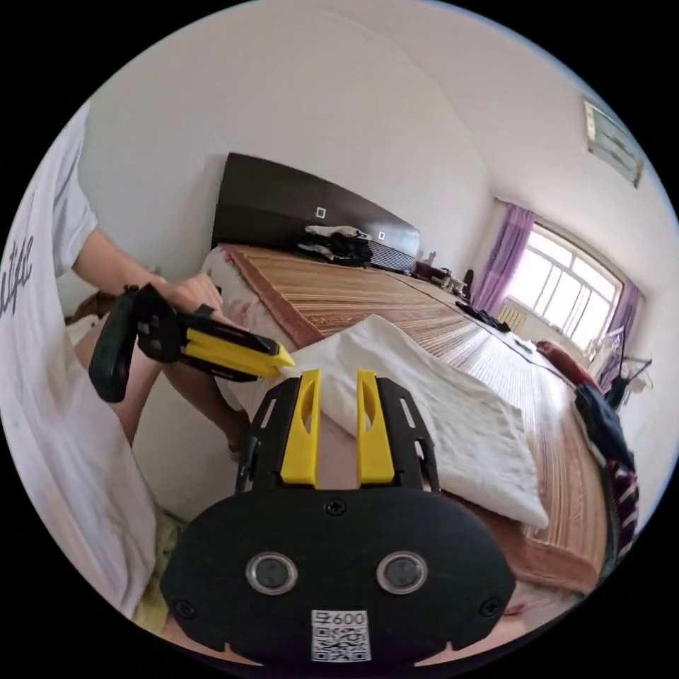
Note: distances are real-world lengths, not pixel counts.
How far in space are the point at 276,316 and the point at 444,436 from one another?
43.9cm

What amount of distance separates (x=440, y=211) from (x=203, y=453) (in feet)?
13.117

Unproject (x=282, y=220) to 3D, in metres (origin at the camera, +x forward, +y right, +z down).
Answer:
(1.383, -0.462, -1.033)

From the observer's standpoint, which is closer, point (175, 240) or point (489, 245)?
point (175, 240)

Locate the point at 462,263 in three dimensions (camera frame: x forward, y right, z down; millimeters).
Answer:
(3894, 2857, -1975)

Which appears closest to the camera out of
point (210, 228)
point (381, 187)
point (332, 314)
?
point (332, 314)

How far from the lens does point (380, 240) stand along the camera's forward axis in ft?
7.090

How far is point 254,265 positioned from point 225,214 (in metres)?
0.815

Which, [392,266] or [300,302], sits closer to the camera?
[300,302]

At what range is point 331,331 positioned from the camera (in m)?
0.484

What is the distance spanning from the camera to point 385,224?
2091 mm

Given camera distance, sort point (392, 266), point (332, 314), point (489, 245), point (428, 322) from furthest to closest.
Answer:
point (489, 245)
point (392, 266)
point (428, 322)
point (332, 314)

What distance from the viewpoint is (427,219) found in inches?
98.94

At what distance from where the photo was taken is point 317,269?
3.362 feet

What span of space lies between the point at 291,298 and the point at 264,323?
0.162 m

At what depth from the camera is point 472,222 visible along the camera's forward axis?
10.553ft

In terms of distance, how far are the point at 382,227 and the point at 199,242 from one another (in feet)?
6.329

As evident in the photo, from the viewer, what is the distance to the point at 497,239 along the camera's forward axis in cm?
344.7

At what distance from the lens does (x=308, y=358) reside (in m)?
0.349

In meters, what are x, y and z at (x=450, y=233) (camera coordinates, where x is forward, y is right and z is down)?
(3.048, 2.093, -2.152)

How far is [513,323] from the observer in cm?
364.4

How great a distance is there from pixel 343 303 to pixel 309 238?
1.013 meters

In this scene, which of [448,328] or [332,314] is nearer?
[332,314]
